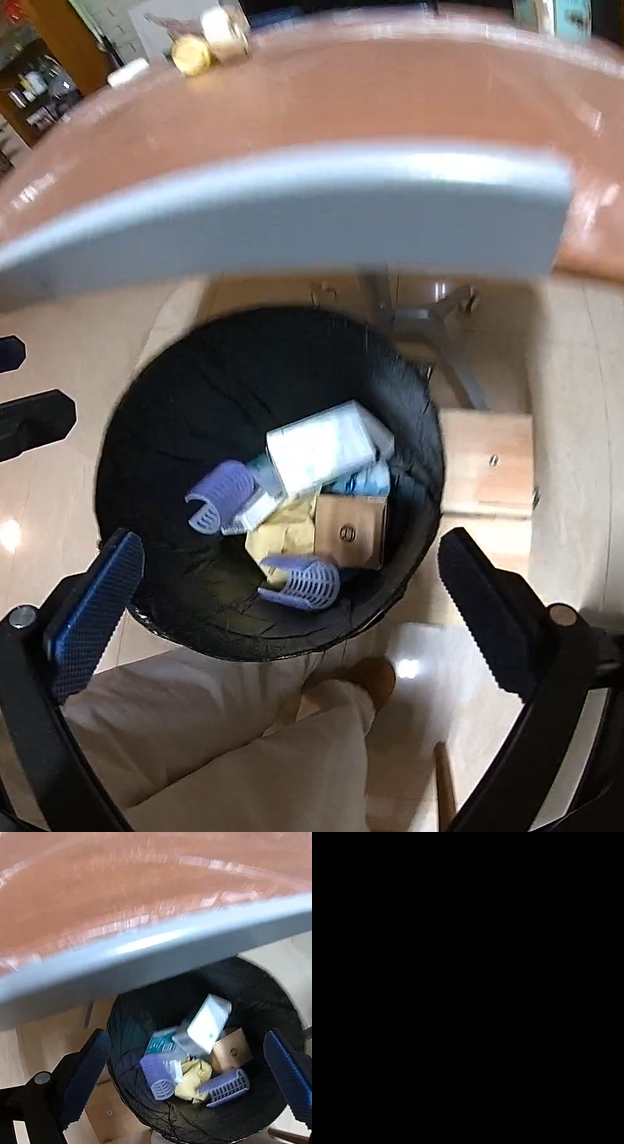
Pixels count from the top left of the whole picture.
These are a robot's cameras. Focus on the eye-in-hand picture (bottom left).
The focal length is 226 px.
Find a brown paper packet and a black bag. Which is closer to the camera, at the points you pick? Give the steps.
Brown paper packet: pixel (232, 1053), depth ≈ 33.7 cm
Black bag: pixel (129, 1029), depth ≈ 28.6 cm
Compare the depths: 28.6 < 33.7
Closer: black bag
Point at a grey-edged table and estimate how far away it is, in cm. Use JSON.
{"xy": [151, 963], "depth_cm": 10.6}
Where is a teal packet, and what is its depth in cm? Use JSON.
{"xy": [160, 1042], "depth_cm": 35.3}
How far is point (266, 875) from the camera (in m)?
0.166
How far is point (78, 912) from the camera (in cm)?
12.4
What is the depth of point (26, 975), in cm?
8.1
